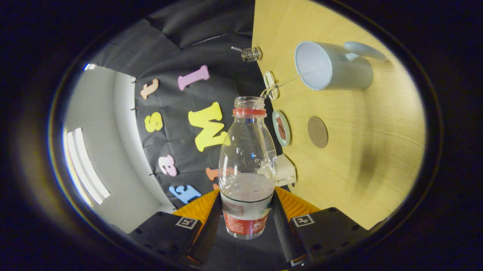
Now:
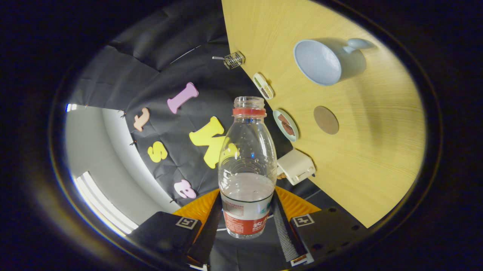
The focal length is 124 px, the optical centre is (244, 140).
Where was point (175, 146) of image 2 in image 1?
[171, 121]
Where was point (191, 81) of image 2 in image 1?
[206, 64]
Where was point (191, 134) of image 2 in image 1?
[190, 113]
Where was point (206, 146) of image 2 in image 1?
[201, 129]
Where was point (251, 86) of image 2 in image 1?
[260, 82]
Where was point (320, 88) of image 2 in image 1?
[320, 100]
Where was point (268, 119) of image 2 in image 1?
[268, 118]
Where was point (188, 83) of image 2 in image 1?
[203, 66]
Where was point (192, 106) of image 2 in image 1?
[199, 87]
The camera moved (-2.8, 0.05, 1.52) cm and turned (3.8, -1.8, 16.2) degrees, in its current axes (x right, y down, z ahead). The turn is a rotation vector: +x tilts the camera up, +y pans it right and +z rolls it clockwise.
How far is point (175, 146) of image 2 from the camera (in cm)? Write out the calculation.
In image 1: (171, 121)
Lens distortion: too large to triangulate
Estimated depth ≈ 96.0 cm
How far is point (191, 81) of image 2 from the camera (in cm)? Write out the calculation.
In image 1: (206, 64)
Lens distortion: too large to triangulate
Estimated depth ≈ 81.5 cm
